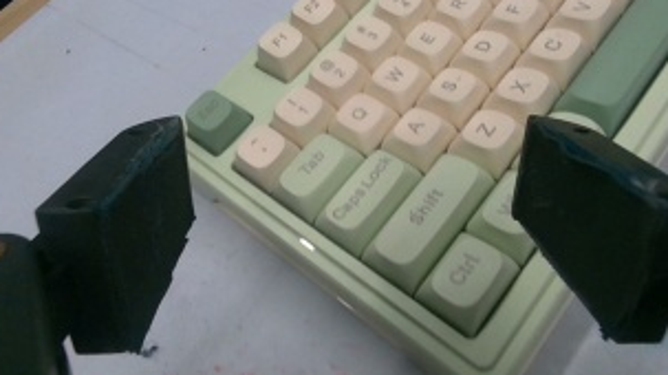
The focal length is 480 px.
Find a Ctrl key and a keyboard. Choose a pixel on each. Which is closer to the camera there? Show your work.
Ctrl key: at (464, 290), depth ≈ 11.9 cm
Keyboard: at (488, 18), depth ≈ 16.3 cm
Depths: 11.9 < 16.3
Closer: Ctrl key
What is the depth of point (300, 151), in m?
0.160
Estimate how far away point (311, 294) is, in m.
0.162
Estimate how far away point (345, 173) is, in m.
0.149
